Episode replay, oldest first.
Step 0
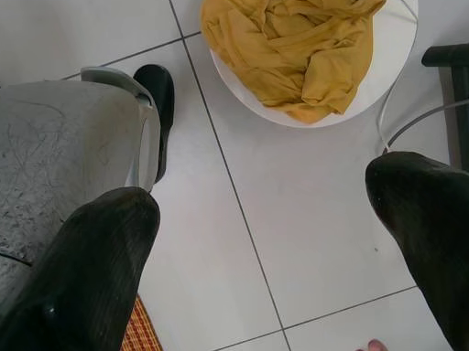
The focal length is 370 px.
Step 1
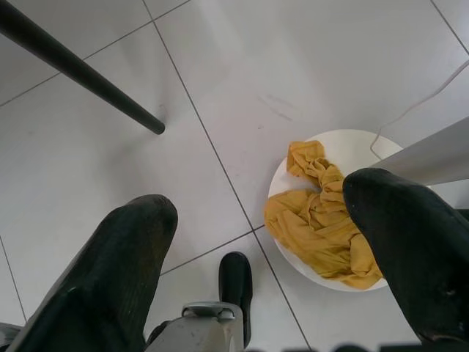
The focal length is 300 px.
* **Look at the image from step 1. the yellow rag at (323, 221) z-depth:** 508 millimeters.
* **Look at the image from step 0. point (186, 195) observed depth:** 689 millimeters.
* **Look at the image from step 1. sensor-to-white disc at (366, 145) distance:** 634 millimeters.
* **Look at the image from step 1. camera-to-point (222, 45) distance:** 719 millimeters.
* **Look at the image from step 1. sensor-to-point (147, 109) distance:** 698 millimeters.
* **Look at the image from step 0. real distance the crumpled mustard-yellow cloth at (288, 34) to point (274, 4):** 41 millimeters.
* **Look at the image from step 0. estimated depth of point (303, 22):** 486 millimeters.
